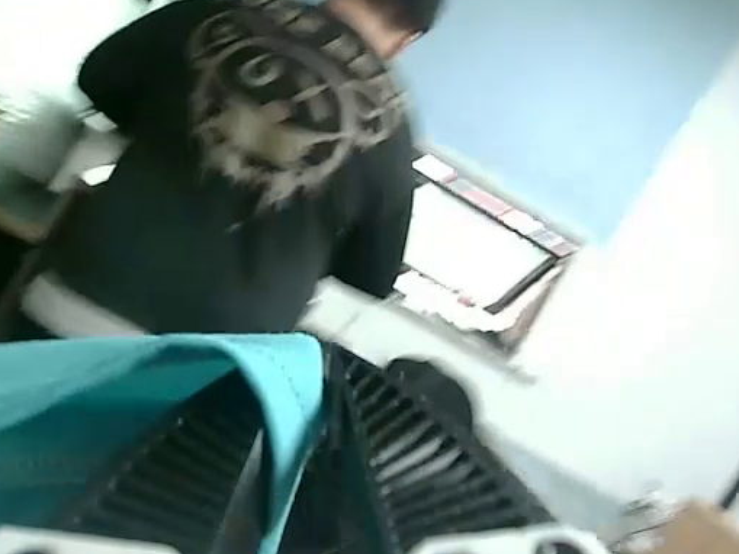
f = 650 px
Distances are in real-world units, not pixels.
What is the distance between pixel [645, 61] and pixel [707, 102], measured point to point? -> 0.28 m.
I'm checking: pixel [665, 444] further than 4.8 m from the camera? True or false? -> False.
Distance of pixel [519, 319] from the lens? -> 2.43 m.
